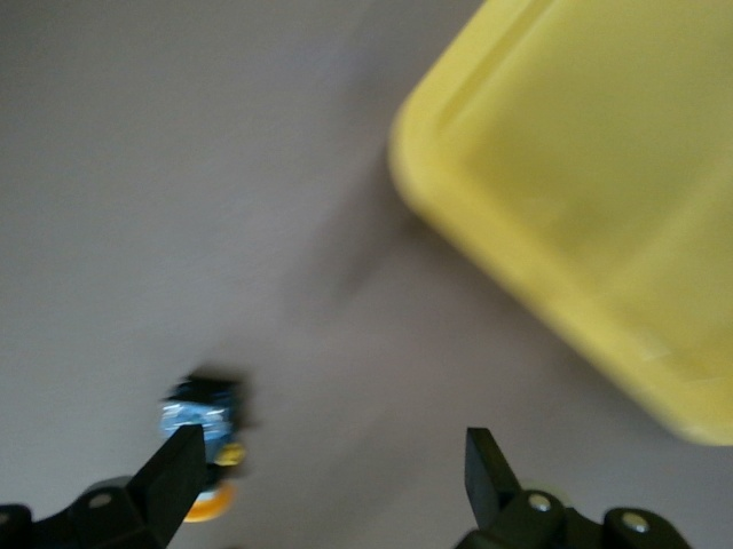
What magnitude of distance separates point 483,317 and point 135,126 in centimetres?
21.2

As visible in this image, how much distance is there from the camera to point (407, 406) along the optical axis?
27.0 centimetres

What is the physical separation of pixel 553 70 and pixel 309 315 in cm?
17.8

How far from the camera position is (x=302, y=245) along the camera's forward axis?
24.1cm

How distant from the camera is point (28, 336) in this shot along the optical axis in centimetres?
26.1

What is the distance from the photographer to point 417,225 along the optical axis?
23.7cm

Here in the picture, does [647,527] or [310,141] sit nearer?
[647,527]

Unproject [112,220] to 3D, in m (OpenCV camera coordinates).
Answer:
(-0.140, -0.031, 0.239)

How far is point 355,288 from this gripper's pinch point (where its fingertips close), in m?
0.10

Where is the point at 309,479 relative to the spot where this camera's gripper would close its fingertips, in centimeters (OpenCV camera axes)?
(-2.8, 7.3, 12.4)

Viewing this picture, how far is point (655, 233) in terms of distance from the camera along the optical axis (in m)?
0.23

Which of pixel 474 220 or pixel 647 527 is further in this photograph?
pixel 474 220

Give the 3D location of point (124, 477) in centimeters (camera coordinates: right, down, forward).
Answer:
(-15.8, 13.0, 28.2)

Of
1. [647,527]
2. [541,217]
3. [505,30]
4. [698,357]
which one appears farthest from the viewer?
[698,357]

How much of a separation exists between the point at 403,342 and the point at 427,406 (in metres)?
0.05

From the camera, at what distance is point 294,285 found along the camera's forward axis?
248mm

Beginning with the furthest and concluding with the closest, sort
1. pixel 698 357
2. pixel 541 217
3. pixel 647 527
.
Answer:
pixel 698 357 > pixel 541 217 > pixel 647 527

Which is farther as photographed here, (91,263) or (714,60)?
(91,263)

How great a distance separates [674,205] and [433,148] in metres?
0.13

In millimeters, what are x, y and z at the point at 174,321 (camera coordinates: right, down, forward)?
(-113, 27, 256)

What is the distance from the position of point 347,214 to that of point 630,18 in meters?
0.16

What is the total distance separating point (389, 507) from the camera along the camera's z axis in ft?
0.96

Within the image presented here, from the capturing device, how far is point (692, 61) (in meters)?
0.21

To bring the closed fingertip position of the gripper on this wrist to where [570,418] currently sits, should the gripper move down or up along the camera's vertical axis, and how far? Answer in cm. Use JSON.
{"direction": "down", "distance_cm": 2.7}

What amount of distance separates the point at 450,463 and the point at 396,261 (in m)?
0.14

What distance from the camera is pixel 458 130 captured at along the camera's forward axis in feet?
0.73

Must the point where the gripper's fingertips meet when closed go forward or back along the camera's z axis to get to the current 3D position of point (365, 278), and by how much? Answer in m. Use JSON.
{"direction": "forward", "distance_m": 0.082}
